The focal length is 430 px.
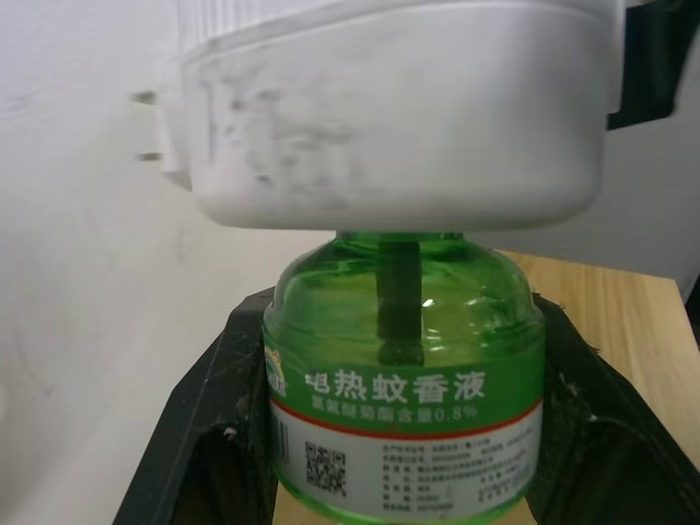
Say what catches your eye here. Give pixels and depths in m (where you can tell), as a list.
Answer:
- green bottle [401,393]: 0.055 m
- mosquito repellent heater [393,120]

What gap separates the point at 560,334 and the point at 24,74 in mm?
179

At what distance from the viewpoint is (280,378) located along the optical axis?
6.2 cm

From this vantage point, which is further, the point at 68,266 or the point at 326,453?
the point at 68,266

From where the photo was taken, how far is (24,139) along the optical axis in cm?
14.7

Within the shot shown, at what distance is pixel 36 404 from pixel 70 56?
132 mm

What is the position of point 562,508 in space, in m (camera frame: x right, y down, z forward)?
(0.032, 0.037, 0.063)

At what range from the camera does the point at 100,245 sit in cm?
17.7

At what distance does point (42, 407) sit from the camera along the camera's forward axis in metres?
0.167

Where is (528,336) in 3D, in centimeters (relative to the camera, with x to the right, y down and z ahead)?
(2.6, 1.1, 6.3)

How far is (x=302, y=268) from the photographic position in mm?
68

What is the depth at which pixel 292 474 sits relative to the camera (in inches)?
2.61

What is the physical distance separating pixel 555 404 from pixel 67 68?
187 millimetres

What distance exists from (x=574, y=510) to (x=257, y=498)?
0.047 m

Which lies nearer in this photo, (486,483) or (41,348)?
(486,483)

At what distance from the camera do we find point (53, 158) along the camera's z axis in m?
0.156

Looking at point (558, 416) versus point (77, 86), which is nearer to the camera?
point (558, 416)

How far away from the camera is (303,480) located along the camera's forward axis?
0.065 meters
